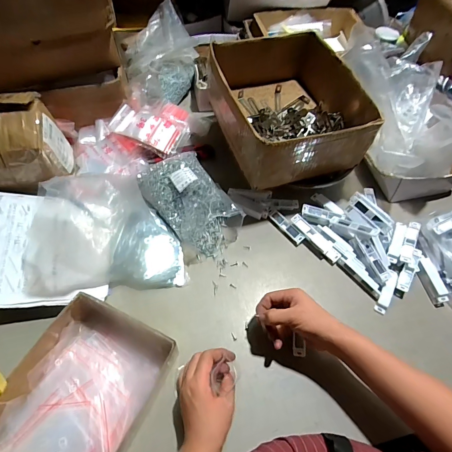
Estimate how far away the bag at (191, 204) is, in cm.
64.3
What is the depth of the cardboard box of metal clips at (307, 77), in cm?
68.1
